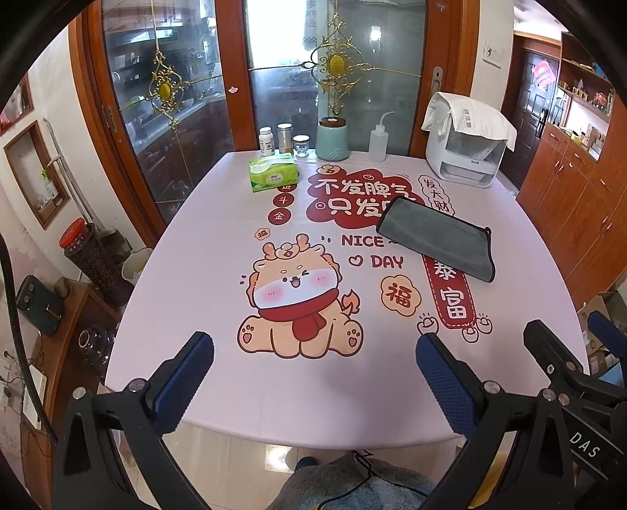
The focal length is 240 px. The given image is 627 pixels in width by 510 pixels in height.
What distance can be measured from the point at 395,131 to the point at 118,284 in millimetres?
1675

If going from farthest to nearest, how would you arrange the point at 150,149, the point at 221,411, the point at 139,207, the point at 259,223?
the point at 139,207, the point at 150,149, the point at 259,223, the point at 221,411

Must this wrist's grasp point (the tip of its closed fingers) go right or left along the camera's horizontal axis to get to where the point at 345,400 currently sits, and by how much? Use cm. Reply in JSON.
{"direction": "right", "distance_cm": 5.0}

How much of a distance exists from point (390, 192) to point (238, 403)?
634 mm

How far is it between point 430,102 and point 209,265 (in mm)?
841

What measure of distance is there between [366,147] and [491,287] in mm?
685

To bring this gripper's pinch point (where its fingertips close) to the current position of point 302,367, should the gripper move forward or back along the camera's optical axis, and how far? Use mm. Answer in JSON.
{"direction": "forward", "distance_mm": 221}

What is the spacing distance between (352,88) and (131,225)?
4.562 feet

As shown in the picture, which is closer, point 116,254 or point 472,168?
point 472,168

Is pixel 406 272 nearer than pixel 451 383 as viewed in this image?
No

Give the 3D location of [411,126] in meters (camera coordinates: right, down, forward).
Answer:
(0.379, -0.526, 0.748)

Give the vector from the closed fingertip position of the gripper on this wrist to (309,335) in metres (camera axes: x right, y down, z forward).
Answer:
(-0.004, 0.080, 0.256)

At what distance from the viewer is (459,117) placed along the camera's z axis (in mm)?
504

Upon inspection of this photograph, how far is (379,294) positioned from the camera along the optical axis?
433mm

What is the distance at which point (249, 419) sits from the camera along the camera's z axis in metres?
0.297

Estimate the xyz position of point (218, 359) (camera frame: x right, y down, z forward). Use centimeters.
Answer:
(-15.4, 15.5, 35.7)

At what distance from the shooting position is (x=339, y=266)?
47.6 centimetres

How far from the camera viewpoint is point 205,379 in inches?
13.12

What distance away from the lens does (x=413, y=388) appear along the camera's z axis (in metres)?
0.320

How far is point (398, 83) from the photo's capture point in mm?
623

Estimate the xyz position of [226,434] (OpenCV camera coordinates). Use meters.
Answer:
(-0.128, 0.254, 0.281)

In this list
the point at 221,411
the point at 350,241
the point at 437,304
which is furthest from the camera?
the point at 350,241

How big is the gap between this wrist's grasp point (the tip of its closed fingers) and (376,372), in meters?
0.269

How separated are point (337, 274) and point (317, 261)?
5.1 cm

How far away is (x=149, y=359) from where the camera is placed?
34.6 centimetres

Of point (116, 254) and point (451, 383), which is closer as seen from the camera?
point (451, 383)

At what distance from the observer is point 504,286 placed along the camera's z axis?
42.7cm
